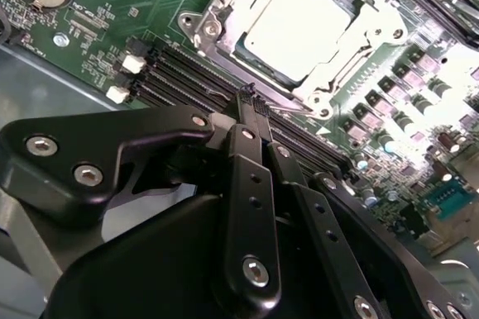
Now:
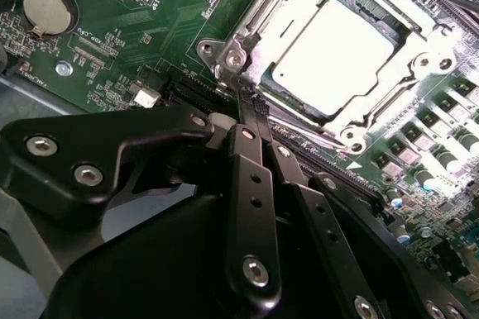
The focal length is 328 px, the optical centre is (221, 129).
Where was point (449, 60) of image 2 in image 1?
[401, 31]
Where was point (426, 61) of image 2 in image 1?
[380, 31]
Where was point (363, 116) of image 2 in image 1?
[328, 82]
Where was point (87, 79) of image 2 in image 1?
[81, 50]
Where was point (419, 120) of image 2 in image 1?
[378, 86]
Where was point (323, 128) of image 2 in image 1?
[293, 94]
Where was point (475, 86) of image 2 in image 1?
[424, 54]
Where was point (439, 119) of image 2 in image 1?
[395, 85]
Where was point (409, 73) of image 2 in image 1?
[366, 43]
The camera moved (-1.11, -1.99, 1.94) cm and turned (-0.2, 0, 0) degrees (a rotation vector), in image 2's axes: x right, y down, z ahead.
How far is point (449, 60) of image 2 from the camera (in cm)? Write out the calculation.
In image 1: (401, 31)
Lens distortion: small
Without the rotation = (401, 31) rotated by (0.2, 0, 0) degrees = (401, 30)
Parallax in x = 401 - 449 = -48 px
Pixels from centre = 401 - 221 = 180 px
Depth = (focal length * move right - pixels from centre * move ahead) / parallax = (328 * (-1.11) - 180 * 1.94) / (-48) = (-364.08 - 349.2) / (-48) = -713.28 / (-48) = 14.9 cm
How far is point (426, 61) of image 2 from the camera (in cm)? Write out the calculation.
In image 1: (380, 31)
Lens distortion: small
Without the rotation = (380, 31) rotated by (0.2, 0, 0) degrees = (380, 30)
Parallax in x = 380 - 426 = -46 px
Pixels from centre = 380 - 221 = 159 px
Depth = (focal length * move right - pixels from centre * move ahead) / parallax = (328 * (-1.11) - 159 * 1.94) / (-46) = (-364.08 - 308.46) / (-46) = -672.54 / (-46) = 14.6 cm
